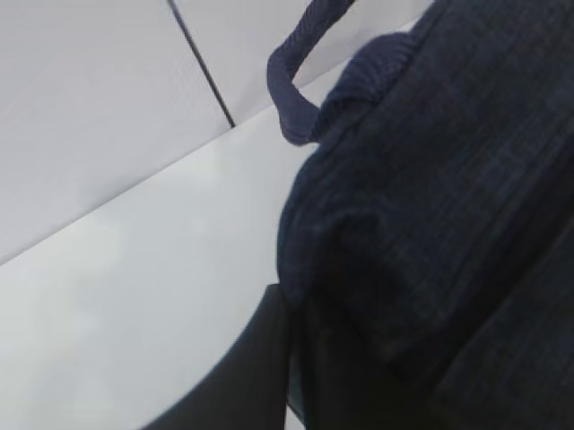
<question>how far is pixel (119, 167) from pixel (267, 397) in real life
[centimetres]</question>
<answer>About 33.1 cm.</answer>
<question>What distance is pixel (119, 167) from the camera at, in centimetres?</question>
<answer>About 36.6 cm.</answer>
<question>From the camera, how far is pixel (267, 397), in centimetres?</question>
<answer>About 6.9 cm.</answer>
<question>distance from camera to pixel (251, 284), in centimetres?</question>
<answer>About 28.7 cm.</answer>
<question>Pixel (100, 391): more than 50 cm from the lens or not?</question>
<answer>No.</answer>
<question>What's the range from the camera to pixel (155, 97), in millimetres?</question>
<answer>About 342 mm.</answer>
